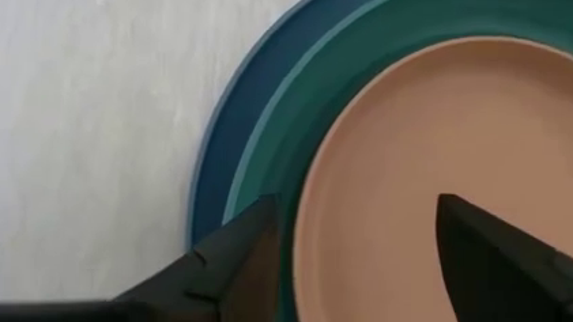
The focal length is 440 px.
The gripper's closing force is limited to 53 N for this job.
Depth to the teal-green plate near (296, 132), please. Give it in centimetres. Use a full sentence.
In this image, the depth of the teal-green plate near (296, 132) is roughly 16.7 cm.
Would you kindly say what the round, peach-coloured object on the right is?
A plate
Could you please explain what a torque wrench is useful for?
A torque wrench is useful for tightening nuts and bolts to a specific torque.
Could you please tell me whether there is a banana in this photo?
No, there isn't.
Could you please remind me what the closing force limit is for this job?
The closing force limit is 53 N.
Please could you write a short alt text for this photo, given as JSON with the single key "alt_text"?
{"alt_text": "Stacked round plates on a pale surface, with dark gripper fingers at the bottom edge"}
